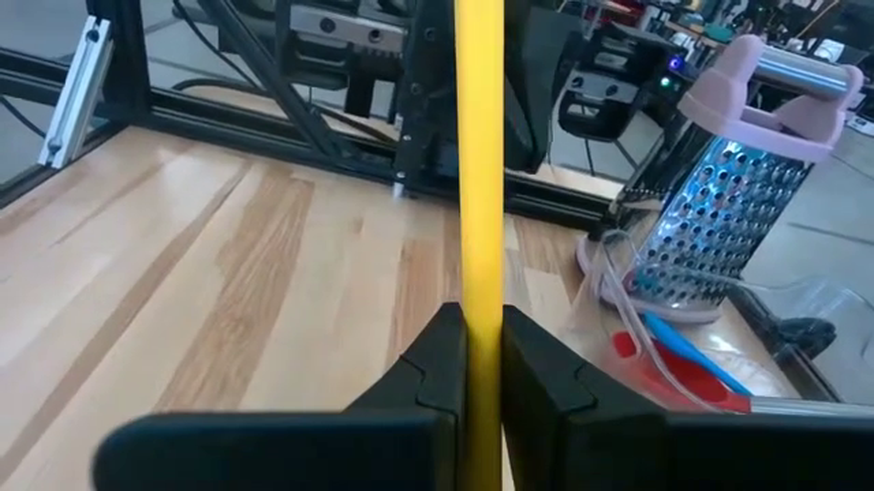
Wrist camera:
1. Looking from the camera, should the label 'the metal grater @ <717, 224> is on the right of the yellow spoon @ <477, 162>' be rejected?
no
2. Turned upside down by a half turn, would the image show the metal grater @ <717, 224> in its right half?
no
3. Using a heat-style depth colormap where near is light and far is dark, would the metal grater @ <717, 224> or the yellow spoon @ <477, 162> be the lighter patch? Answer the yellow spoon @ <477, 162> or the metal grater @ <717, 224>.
the yellow spoon
